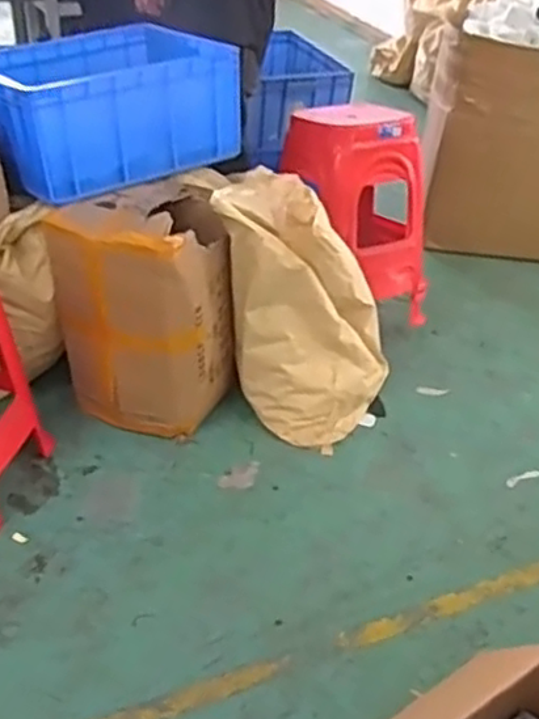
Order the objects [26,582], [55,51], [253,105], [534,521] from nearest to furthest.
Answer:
1. [26,582]
2. [534,521]
3. [55,51]
4. [253,105]

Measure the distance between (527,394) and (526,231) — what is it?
29.35 inches

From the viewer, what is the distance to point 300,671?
1363mm

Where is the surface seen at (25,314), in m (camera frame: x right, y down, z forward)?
(-0.549, -0.091, 1.795)

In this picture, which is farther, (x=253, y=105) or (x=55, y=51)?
(x=253, y=105)

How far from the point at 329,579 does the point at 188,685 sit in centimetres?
36.7

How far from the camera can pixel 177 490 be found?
1752mm

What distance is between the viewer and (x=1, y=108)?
5.557ft

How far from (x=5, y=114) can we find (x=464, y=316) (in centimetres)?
141.1

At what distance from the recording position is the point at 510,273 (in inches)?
104.34

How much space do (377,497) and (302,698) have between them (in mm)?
565

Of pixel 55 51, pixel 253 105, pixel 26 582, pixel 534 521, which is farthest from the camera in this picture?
pixel 253 105

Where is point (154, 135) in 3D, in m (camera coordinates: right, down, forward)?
(-0.251, -0.471, 1.799)

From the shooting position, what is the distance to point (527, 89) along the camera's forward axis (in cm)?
242.1

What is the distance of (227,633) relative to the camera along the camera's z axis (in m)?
1.425

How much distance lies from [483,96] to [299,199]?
980mm

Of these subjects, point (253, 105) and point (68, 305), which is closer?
point (68, 305)

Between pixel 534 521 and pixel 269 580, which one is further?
pixel 534 521

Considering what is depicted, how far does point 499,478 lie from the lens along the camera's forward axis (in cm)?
181.8

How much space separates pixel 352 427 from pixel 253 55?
0.939m

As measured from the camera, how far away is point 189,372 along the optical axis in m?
1.808

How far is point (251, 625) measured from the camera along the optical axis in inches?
56.61

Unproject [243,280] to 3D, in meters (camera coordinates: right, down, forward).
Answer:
(-0.059, -0.164, 1.788)
